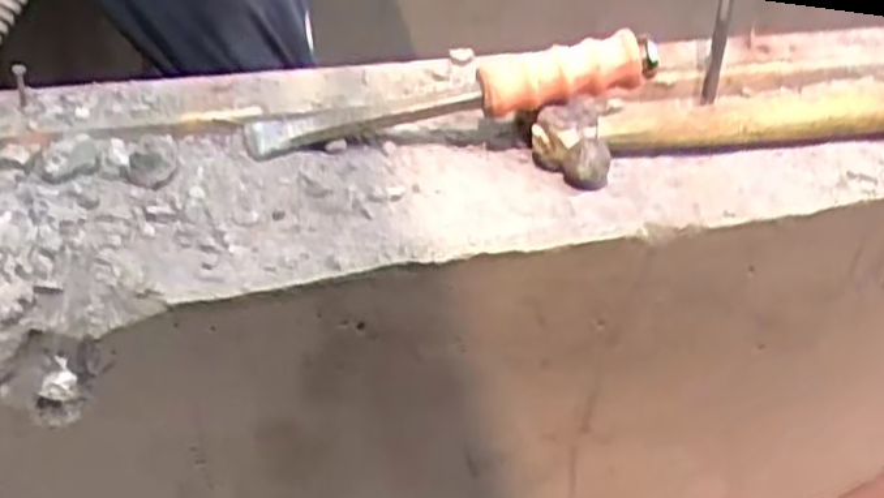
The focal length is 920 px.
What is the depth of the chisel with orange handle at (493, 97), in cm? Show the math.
Endpoints: (245, 144), (658, 52)
Actual size ~ 24.4 cm
Apparent size = sqrt((658 - 245)**2 + (144 - 52)**2) = 423 px
Distance from the camera = focal length * actual size / apparent size = 920 * 24.4 / 423 = 53.1 cm
